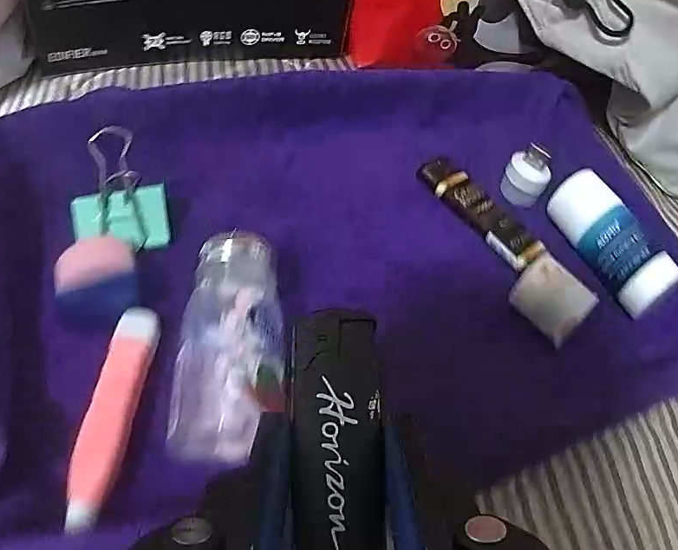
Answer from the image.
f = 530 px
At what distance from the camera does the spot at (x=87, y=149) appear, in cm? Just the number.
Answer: 23.7
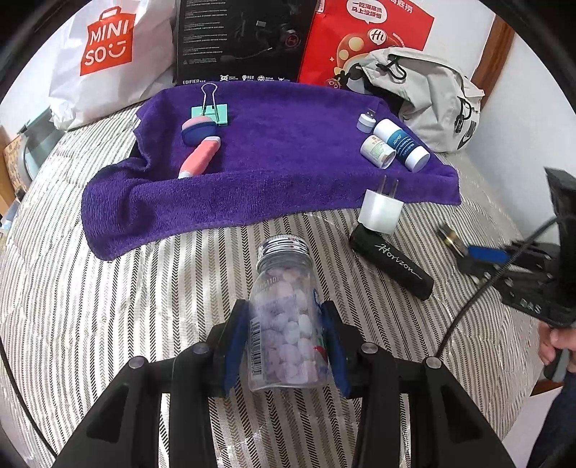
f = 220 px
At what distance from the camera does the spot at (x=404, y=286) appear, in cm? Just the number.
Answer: 14.8
